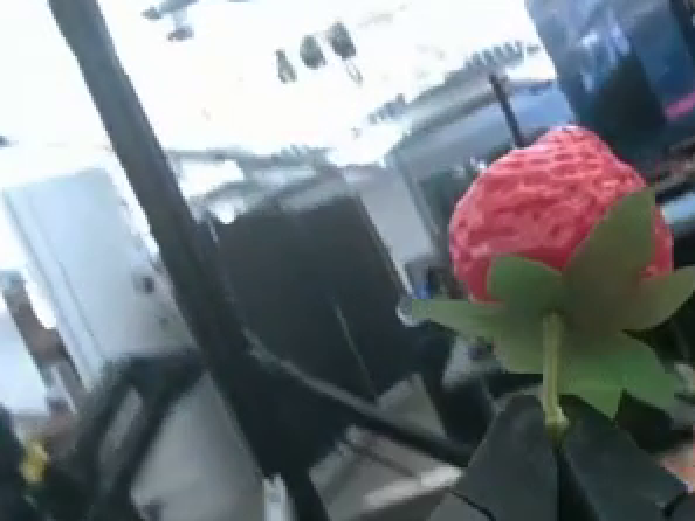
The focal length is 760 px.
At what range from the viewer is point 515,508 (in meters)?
0.068

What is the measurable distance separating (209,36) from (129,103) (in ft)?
12.265

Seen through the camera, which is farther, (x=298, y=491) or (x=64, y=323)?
(x=64, y=323)

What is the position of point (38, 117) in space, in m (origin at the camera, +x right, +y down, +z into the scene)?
(-1.491, -0.696, 4.056)

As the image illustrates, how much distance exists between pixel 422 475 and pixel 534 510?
891 mm

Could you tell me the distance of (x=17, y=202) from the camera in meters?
4.065

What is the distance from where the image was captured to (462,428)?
1.121 m

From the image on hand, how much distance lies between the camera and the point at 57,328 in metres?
4.059

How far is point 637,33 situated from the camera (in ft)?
3.507

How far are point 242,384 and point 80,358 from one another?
347.6 cm

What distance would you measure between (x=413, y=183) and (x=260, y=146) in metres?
0.885

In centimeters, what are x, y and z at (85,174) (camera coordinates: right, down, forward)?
(-134.5, -44.7, 427.8)

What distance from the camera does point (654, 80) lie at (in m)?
1.076

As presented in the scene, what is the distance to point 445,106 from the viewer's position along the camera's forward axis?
14.321 ft

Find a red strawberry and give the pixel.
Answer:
(555, 220)

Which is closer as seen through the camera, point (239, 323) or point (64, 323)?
point (239, 323)

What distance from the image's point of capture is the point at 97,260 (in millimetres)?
4187
